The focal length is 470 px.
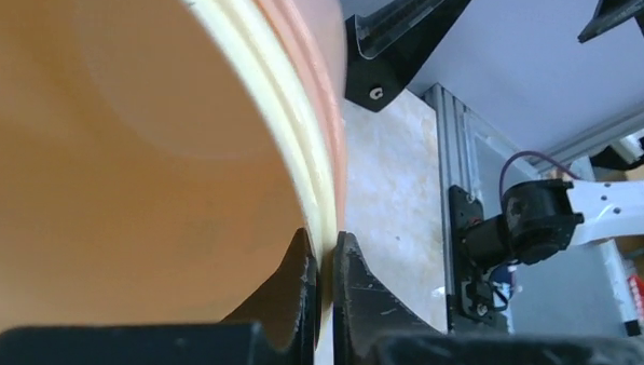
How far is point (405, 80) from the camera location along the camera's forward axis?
61.3cm

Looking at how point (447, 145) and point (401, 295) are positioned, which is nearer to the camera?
point (401, 295)

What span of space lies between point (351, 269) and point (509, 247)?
0.52 m

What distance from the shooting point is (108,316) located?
22.3cm

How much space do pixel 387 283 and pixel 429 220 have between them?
0.461 feet

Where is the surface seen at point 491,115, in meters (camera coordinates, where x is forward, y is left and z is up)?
(0.874, -0.319, 0.127)

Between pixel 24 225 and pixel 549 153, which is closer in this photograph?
pixel 24 225

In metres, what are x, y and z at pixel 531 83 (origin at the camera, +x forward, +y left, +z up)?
(0.811, -0.367, 0.173)

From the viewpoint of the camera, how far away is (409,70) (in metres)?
0.60

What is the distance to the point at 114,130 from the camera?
0.25m

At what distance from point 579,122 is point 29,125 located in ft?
2.98

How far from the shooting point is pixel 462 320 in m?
0.57

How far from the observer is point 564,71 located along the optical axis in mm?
785

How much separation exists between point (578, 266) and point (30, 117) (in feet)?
2.96

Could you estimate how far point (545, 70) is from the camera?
2.589 ft

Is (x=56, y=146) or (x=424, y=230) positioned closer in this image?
(x=56, y=146)

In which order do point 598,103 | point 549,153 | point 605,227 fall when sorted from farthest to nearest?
point 549,153, point 598,103, point 605,227

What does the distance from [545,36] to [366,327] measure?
0.79m

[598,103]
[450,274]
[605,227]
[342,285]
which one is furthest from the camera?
[598,103]

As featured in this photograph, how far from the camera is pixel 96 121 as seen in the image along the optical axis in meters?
0.24

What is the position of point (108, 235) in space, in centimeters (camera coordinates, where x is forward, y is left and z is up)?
(24.2, 11.1, -2.8)

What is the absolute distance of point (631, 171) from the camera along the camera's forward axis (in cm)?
138.8
